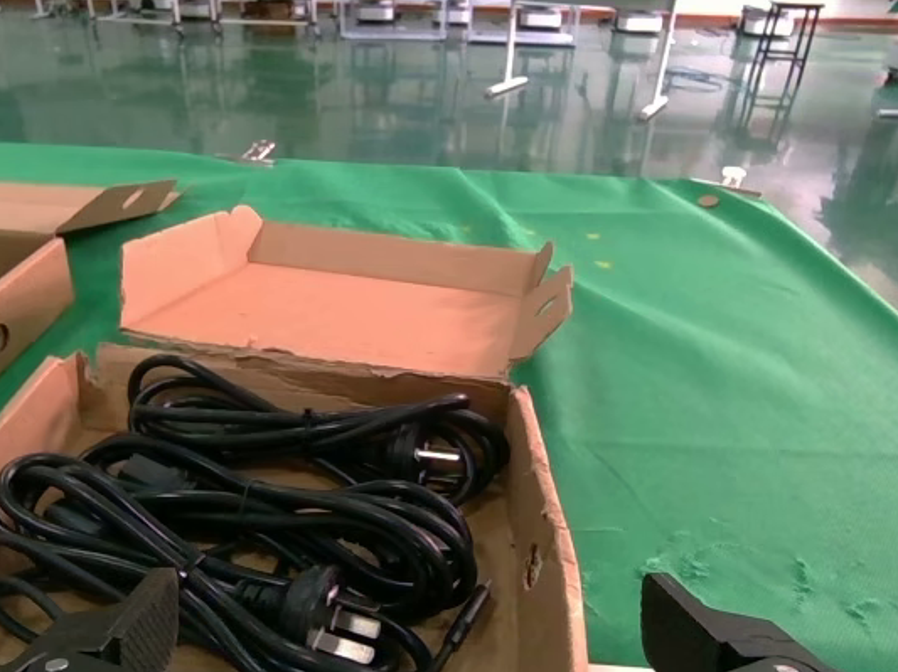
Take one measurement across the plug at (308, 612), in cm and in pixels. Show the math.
Real span ≈ 2.8 cm
Endpoints: (297, 640), (328, 567)
Span in pixels = sqrt((328 - 297)^2 + (640 - 567)^2) = 79 px
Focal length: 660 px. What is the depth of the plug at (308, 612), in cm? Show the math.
Distance = focal length * real span / span in pixels = 660 * 2.8 / 79 = 23.4 cm
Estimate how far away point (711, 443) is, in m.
0.353
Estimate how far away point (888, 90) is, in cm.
365.7
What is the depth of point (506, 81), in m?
3.576
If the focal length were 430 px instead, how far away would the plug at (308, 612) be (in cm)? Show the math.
Distance = focal length * real span / span in pixels = 430 * 2.8 / 79 = 15.2 cm
